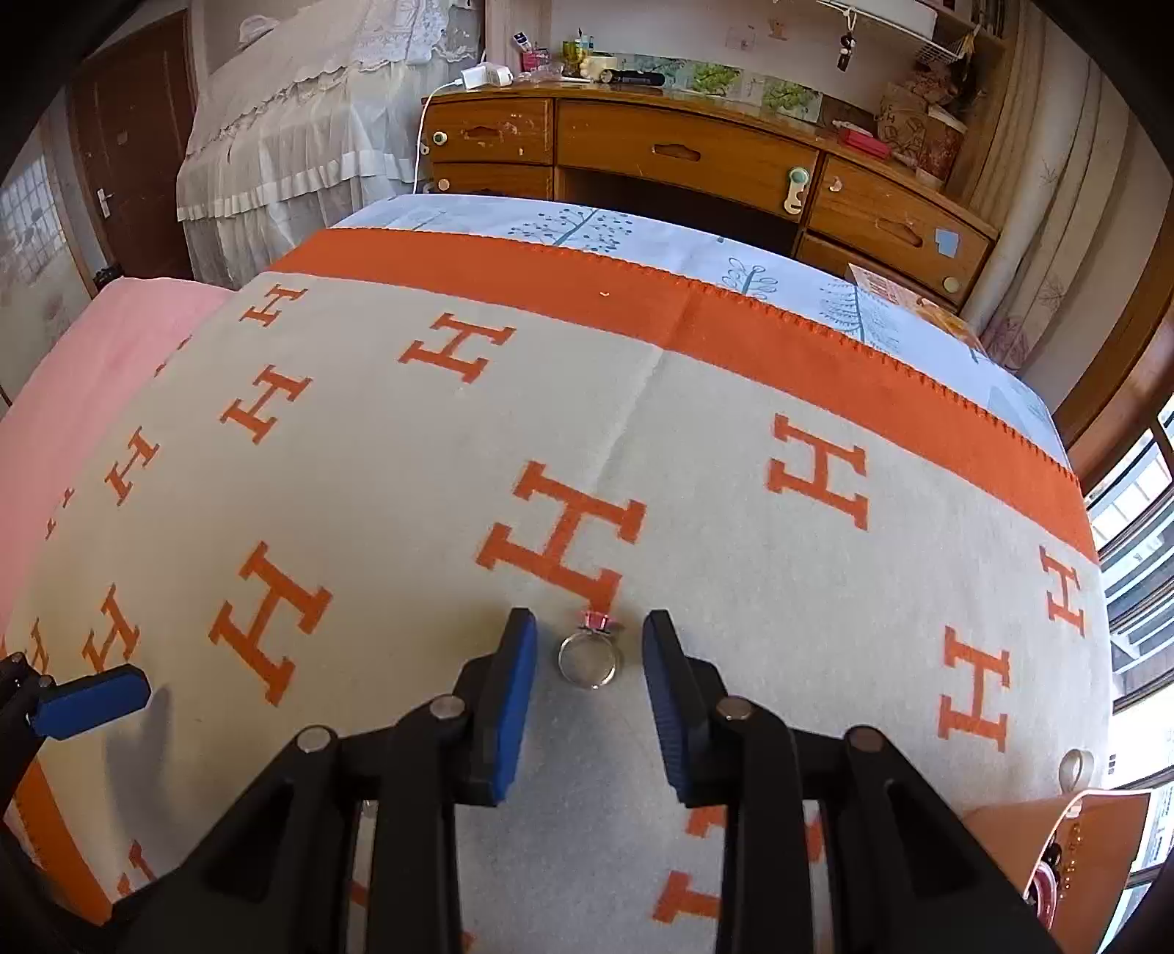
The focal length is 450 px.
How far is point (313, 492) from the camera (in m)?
0.152
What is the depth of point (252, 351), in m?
0.206
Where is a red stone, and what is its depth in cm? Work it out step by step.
Position in the image: (589, 655)
Edges: (571, 635), (617, 671)
Apparent size = √((617 - 571)² + (671 - 635)²) = 58 px
Physical size ≈ 1.7 cm
Depth = focal length × physical size / apparent size = 450 × 1.7 / 58 = 13.2 cm
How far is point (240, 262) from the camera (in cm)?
107.5
